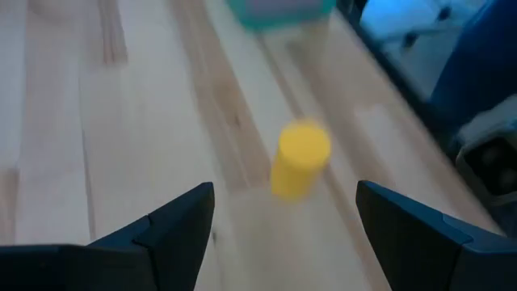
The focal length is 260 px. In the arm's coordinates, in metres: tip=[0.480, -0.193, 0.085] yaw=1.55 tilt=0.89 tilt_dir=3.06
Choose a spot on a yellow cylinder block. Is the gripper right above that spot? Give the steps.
Yellow cylinder block: pixel (299, 160)
Going straight down, the gripper lands at: (267, 237)
Offset right in the image ≈ 0.012 m
Offset up in the image ≈ 0.027 m
Image right, in the arm's axes = (cos(yaw), sin(yaw)) = (cos(1.55), sin(1.55)) = (0.021, 1.000)
Image up, in the arm's axes = (-sin(yaw), cos(yaw)) = (-1.000, 0.021)
Move = offset right · image right + offset up · image up = 0.012 · (0.021, 1.000) + 0.027 · (-1.000, 0.021) = (-0.027, 0.013) m
Target = tip + move = (0.480, -0.193) + (-0.027, 0.013) = (0.453, -0.180) m
Length of the move = √((-0.027)² + 0.013²) = 0.030 m
Lined up (within 0.02 m)? 0.030 ≥ 0.02, so no
